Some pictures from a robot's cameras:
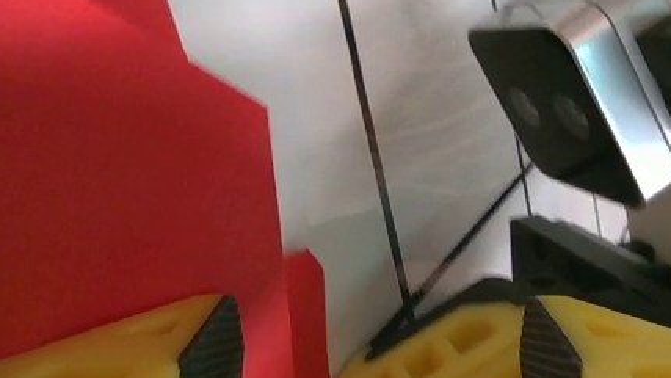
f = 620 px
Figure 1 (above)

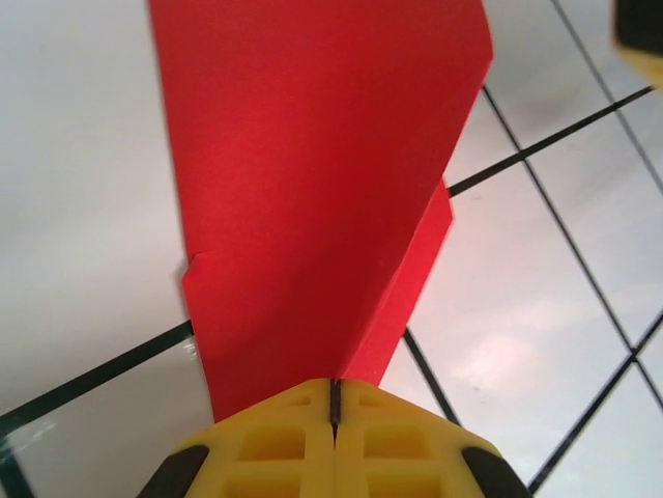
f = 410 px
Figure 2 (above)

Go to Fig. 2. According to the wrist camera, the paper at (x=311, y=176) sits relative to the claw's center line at 4 centimeters up.
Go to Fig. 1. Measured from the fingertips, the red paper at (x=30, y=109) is 6 centimeters away.
